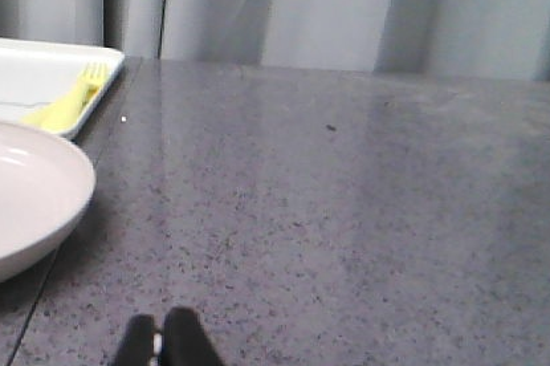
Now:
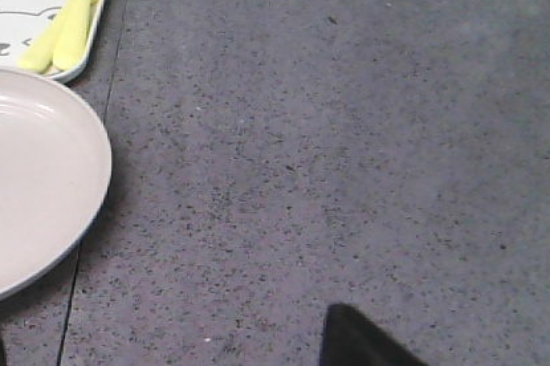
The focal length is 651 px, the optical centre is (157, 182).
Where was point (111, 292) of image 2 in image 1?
[81, 316]
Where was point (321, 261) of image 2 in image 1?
[343, 302]
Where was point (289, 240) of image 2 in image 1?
[303, 282]
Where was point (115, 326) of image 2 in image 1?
[83, 349]
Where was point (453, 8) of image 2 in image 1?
[453, 127]
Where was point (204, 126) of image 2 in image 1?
[200, 189]
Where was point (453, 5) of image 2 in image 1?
[453, 126]
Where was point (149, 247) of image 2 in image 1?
[132, 279]
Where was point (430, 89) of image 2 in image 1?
[442, 177]
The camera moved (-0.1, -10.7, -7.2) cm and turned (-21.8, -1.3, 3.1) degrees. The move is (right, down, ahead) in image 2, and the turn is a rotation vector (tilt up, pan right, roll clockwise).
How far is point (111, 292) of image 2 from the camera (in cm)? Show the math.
Match in image 1: (81, 316)
Lens distortion: small
Without the rotation = (81, 316) rotated by (21.8, 1.3, -3.1) degrees = (97, 69)
Shift in y = 69 − 292 = -223 px
Pixels from centre = 69 − 182 = -113 px
Depth = (focal length × move down − pixels from centre × move ahead) / shift = (651 × (-10.7) − (-113) × (-7.2)) / (-223) = (-6965.7 − 813.6) / (-223) = -7779.3 / (-223) = 34.9 cm
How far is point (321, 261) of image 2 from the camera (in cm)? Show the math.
Match in image 1: (343, 302)
Lens distortion: small
Without the rotation = (343, 302) rotated by (21.8, 1.3, -3.1) degrees = (360, 40)
Shift in y = 40 − 261 = -221 px
Pixels from centre = 40 − 182 = -142 px
Depth = (focal length × move down − pixels from centre × move ahead) / shift = (651 × (-10.7) − (-142) × (-7.2)) / (-221) = (-6965.7 − 1022.4) / (-221) = -7988.1 / (-221) = 36.1 cm
